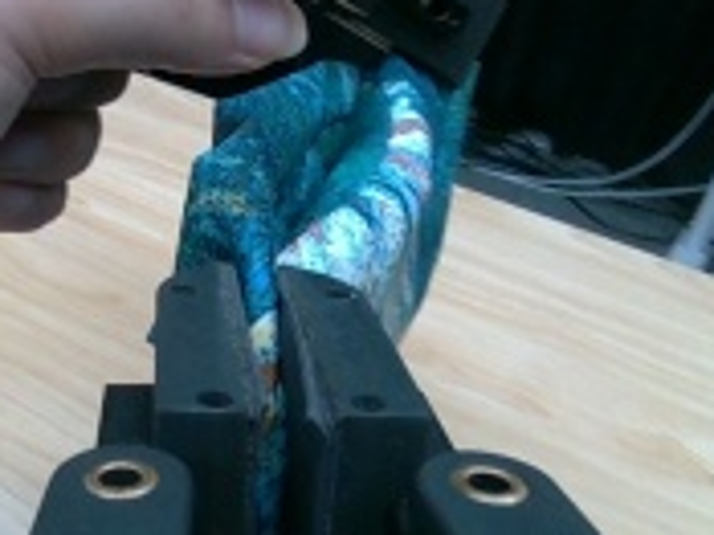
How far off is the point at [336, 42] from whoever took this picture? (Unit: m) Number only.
0.226
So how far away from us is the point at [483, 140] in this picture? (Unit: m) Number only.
2.222
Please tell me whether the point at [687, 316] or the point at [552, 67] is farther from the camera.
point at [552, 67]
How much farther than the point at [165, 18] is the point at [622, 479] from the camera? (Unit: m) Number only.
0.219
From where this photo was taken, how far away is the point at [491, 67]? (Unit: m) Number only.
2.226
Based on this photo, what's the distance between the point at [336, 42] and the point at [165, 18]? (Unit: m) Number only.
0.074
